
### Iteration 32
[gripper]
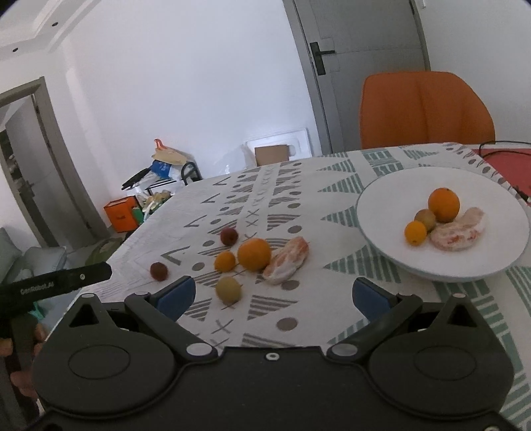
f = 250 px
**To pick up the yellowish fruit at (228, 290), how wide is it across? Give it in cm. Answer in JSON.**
{"estimate_cm": 2.9}


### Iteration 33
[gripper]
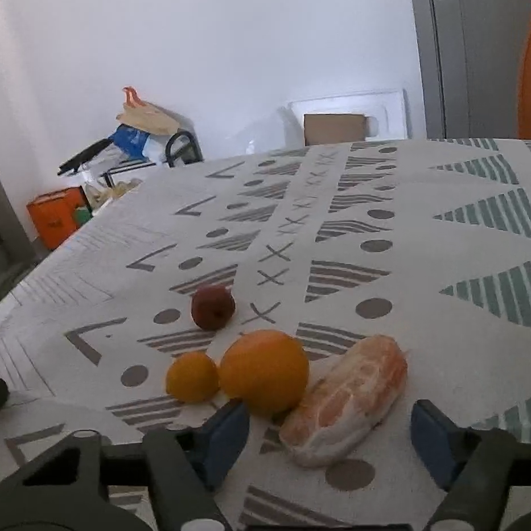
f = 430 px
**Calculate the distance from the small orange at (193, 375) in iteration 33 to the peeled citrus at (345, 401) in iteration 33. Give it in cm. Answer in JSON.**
{"estimate_cm": 7.5}

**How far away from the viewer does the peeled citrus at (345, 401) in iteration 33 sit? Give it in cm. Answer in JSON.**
{"estimate_cm": 15.7}

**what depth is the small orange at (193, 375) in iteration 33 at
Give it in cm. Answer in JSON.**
{"estimate_cm": 18.7}

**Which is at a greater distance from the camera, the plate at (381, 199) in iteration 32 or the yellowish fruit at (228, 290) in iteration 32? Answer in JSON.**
{"estimate": "plate"}

